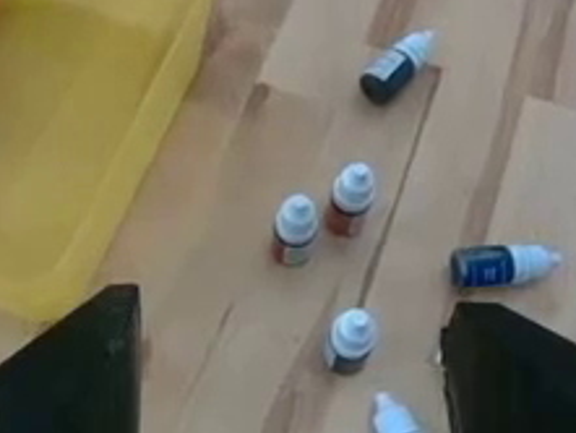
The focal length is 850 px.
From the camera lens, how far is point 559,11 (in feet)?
1.531

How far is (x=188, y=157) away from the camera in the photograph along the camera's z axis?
0.411m

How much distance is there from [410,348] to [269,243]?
79 mm

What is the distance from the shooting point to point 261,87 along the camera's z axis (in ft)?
1.417

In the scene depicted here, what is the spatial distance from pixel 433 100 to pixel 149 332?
0.186 m

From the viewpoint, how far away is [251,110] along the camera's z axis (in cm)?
42.5

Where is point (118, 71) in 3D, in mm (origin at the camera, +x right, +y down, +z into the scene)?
(-88, -75, 430)

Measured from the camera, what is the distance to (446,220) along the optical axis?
1.334 ft

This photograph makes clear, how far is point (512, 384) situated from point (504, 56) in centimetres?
38.8

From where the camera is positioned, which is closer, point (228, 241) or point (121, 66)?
point (228, 241)

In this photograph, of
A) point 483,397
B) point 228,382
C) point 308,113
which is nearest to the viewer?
point 483,397

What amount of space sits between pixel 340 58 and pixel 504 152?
96mm

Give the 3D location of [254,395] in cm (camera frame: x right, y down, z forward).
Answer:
(-1.5, 7.6, 36.4)

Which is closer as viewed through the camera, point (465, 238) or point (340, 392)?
point (340, 392)

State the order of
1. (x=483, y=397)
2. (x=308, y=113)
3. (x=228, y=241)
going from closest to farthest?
(x=483, y=397), (x=228, y=241), (x=308, y=113)

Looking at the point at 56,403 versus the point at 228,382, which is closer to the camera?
the point at 56,403

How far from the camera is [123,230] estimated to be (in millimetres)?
393

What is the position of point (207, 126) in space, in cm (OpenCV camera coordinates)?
(-4.1, -4.5, 42.0)

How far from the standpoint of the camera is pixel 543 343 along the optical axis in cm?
9.1

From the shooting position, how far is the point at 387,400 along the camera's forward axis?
1.171 ft

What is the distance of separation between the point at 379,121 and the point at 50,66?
0.171m

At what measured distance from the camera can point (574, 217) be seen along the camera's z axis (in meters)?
0.412
